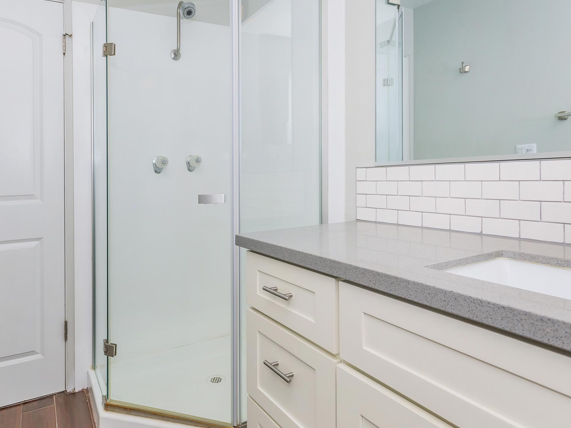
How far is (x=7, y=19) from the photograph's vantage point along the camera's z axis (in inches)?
80.4

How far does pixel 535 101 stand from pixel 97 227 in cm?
206

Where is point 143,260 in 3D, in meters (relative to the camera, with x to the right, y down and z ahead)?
(-0.72, 0.23, 2.13)

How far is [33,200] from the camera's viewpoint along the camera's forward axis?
2162 millimetres

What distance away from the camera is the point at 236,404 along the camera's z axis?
1615 millimetres

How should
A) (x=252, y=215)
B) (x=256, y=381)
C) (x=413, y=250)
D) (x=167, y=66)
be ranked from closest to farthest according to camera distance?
1. (x=413, y=250)
2. (x=256, y=381)
3. (x=252, y=215)
4. (x=167, y=66)

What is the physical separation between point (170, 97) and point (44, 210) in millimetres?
919

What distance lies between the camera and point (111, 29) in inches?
74.3

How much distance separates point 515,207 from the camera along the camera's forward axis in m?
1.07

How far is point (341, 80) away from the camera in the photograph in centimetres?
169

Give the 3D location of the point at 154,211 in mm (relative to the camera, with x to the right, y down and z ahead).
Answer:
(-653, -16, 2073)

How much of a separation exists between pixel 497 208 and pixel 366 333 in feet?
1.97

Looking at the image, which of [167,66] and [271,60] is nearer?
[271,60]

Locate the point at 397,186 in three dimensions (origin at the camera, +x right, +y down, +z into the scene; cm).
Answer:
(41, -10, 143)

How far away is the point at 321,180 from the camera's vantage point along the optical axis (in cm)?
175

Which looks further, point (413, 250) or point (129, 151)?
point (129, 151)

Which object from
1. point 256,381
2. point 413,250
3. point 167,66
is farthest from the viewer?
point 167,66

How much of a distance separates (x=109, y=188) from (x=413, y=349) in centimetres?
173

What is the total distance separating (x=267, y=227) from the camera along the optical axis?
162 centimetres

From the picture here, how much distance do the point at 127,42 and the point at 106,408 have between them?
5.42 ft

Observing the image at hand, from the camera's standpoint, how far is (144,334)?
2.13m

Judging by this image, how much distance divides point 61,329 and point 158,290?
0.57 meters

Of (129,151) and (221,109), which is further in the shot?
(129,151)
